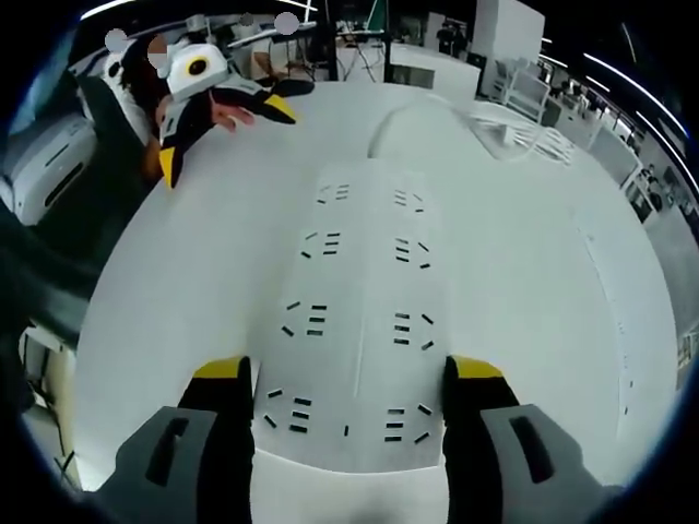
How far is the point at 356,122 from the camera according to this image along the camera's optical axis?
0.965 feet

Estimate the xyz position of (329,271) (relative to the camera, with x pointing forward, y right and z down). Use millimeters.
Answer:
(131, -10, 5)

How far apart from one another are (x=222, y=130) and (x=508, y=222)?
0.435 metres

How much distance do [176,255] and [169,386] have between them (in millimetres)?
113

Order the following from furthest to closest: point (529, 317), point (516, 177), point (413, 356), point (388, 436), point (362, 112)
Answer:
1. point (362, 112)
2. point (516, 177)
3. point (529, 317)
4. point (413, 356)
5. point (388, 436)

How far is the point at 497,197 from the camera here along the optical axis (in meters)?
0.204

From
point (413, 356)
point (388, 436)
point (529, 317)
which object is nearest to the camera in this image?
point (388, 436)

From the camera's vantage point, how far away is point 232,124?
0.924 ft

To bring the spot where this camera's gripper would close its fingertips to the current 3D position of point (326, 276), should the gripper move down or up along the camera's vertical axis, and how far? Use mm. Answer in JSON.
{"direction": "up", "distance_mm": 47}

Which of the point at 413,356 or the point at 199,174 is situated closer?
the point at 413,356

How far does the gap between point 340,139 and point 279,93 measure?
27.4cm

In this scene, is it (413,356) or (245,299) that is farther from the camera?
(245,299)

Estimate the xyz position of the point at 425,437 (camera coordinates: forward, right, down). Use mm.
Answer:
(79, 36, 80)

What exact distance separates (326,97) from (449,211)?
365mm

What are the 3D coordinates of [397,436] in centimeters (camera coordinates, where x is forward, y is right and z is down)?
(7.9, 2.2, 7.7)

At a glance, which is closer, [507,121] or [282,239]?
[282,239]

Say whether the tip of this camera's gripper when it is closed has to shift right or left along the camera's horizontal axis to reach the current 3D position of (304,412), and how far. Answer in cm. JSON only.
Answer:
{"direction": "left", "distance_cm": 3.0}

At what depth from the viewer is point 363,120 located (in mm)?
300

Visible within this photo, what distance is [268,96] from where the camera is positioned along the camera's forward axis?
8.91 inches

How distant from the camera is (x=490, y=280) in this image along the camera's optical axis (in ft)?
0.491

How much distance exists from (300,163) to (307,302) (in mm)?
173

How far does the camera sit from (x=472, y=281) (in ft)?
0.491

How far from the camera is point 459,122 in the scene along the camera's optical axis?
0.314 m

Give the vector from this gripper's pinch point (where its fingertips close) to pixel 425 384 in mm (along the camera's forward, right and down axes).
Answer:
(-36, 25, 2)

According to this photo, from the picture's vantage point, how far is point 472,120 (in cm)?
32.2

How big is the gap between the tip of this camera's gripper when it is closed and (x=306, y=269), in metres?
0.062

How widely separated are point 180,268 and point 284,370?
134 mm
